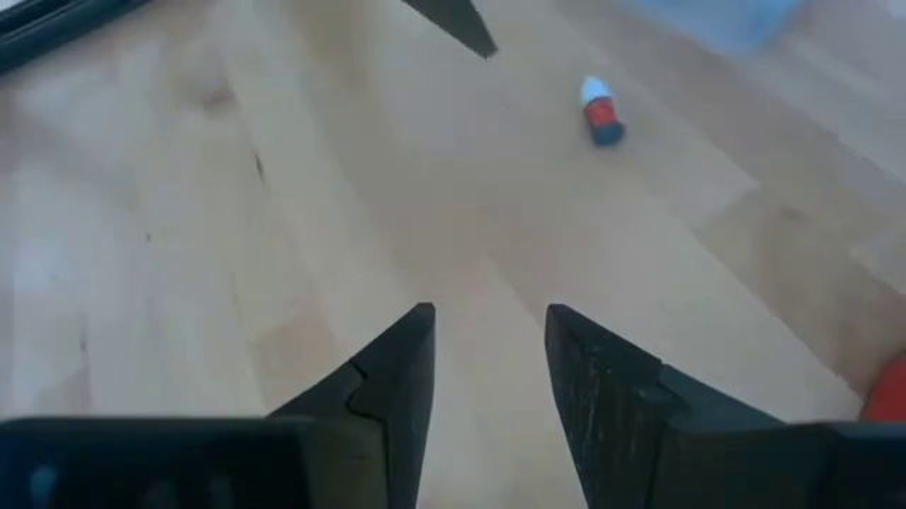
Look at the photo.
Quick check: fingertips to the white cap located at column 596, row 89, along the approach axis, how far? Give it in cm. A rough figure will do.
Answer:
20 cm
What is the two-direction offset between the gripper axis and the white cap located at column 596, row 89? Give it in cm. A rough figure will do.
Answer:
right by 8 cm, up by 5 cm
